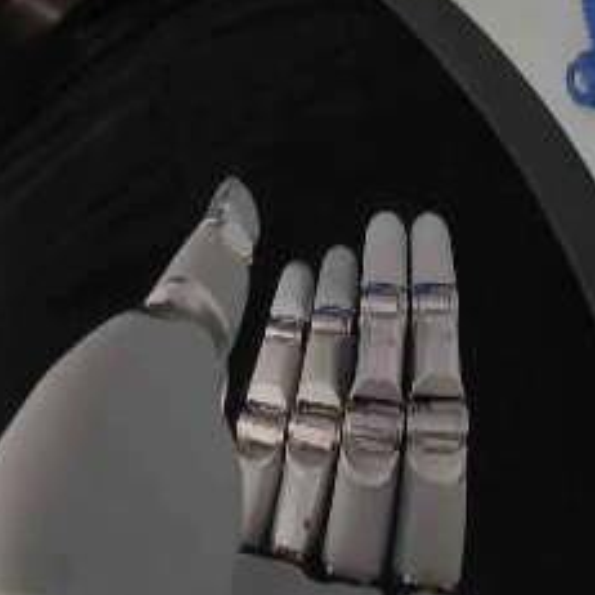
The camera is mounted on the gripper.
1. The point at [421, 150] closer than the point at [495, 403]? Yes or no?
No
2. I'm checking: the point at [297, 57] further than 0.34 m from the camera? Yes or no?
Yes
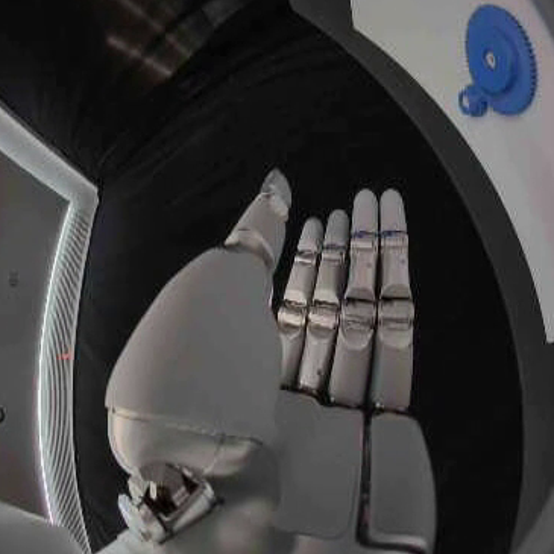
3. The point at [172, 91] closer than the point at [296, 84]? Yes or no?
No
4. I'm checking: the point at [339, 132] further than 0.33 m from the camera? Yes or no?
Yes
